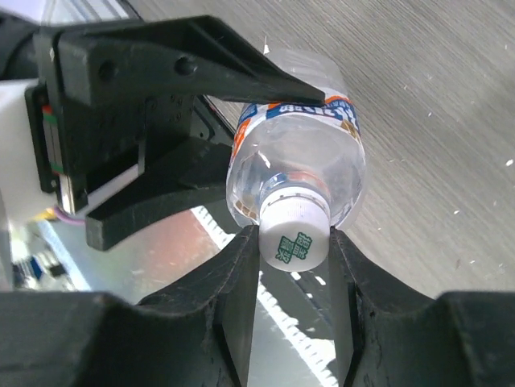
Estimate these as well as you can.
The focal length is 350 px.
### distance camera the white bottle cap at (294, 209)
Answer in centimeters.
Roughly 13.4 cm.

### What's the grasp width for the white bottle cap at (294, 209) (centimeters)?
I'd put it at 2.7 cm.

